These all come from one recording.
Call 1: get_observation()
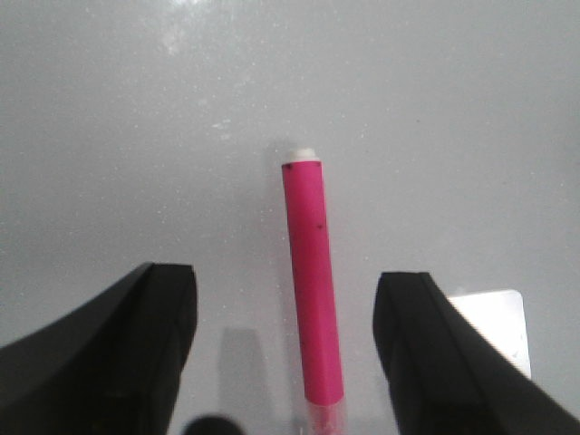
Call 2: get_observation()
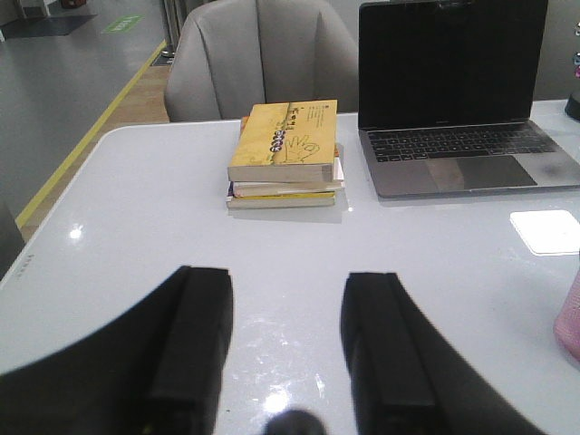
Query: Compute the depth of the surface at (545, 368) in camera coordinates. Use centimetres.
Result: 40.4 centimeters
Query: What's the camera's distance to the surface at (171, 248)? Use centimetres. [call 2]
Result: 56.7 centimeters
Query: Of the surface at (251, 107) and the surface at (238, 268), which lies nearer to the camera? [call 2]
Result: the surface at (238, 268)
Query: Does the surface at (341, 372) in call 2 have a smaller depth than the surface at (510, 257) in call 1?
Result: no
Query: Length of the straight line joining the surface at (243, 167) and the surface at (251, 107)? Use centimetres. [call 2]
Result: 56.2 centimeters
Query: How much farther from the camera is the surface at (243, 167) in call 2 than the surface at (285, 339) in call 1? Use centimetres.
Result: 42.6 centimeters
